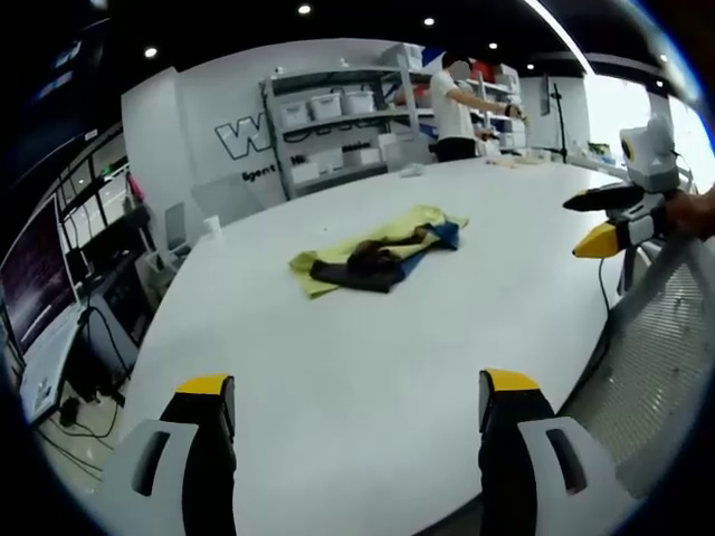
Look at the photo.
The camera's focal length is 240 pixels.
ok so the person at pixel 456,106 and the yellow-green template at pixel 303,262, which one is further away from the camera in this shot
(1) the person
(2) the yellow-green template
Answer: (1) the person
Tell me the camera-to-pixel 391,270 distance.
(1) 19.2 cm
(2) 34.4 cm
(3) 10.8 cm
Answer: (2) 34.4 cm
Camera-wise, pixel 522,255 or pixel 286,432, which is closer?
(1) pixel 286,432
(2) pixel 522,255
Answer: (1) pixel 286,432
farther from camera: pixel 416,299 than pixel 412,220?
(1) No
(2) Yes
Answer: (1) No
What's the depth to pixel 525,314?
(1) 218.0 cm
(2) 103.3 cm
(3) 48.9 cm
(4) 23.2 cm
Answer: (4) 23.2 cm
